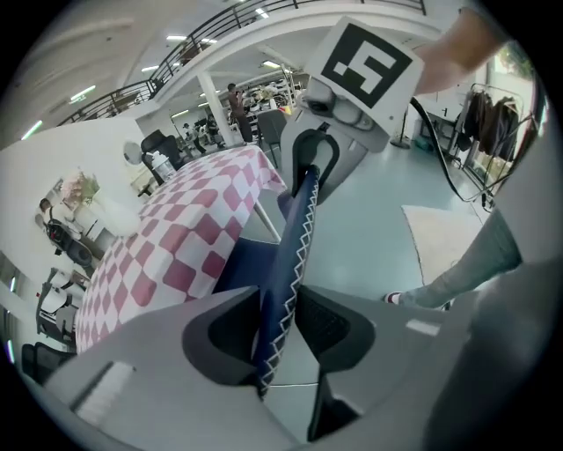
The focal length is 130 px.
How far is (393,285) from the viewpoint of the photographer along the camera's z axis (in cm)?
64.3

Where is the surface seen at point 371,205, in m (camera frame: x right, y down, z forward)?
(0.870, -0.160, 1.080)

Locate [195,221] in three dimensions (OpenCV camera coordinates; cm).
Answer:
(-21.0, -0.3, 30.6)

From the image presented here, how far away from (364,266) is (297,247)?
925mm

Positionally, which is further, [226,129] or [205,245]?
[226,129]

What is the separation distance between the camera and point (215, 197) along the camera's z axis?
36.1 centimetres

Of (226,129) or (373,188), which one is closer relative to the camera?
(373,188)

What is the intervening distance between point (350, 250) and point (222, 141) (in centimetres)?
457.3

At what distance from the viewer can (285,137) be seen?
0.14 meters

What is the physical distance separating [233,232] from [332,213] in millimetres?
949

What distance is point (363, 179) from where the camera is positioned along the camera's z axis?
133.9 centimetres

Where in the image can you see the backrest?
(294, 238)

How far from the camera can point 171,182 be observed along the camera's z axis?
1.833ft

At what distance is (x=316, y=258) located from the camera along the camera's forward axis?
914 millimetres

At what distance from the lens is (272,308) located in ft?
0.27

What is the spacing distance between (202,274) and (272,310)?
337 millimetres

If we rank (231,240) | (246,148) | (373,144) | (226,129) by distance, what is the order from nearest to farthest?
1. (373,144)
2. (231,240)
3. (246,148)
4. (226,129)

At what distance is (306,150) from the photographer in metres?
0.16
